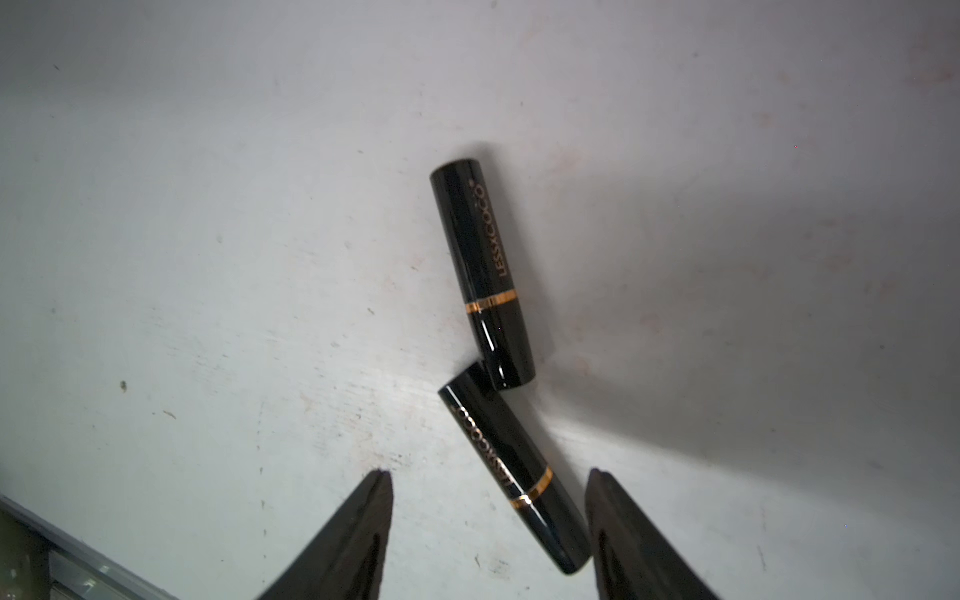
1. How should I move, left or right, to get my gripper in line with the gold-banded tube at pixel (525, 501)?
right
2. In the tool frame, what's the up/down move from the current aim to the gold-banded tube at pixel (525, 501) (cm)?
down: 3.1 cm
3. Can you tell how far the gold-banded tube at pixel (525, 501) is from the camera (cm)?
about 12.5 cm
